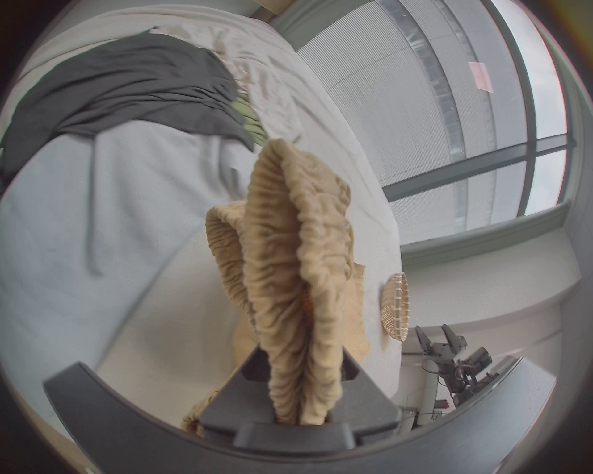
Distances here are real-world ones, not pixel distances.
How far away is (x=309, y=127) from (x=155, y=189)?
42.1 centimetres

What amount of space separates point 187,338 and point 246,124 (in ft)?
0.959

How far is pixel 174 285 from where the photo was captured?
0.400 feet

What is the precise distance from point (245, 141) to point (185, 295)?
0.607ft

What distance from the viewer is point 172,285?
121mm

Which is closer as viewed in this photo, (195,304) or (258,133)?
(195,304)

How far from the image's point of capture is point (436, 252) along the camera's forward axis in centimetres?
141.9

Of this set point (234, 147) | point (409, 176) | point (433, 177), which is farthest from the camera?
point (409, 176)

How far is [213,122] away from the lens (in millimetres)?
146

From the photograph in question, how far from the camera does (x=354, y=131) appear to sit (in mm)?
1012

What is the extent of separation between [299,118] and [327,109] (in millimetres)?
372

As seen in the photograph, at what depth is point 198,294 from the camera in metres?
0.137

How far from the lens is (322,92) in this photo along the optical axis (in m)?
0.643

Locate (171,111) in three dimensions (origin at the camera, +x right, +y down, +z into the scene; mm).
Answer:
(-125, -127, 108)

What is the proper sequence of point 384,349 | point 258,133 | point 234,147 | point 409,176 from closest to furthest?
point 234,147 < point 258,133 < point 384,349 < point 409,176

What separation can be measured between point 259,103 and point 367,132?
1111 mm

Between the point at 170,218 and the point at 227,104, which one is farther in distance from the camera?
the point at 227,104

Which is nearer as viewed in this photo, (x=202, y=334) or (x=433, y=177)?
(x=202, y=334)

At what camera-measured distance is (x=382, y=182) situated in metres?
1.296

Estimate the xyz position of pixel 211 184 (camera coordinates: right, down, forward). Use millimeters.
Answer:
(-92, -58, 157)

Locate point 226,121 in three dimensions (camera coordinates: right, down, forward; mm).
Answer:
(-84, -140, 158)

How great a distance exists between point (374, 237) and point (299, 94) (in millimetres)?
588

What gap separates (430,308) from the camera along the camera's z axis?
1.370 metres
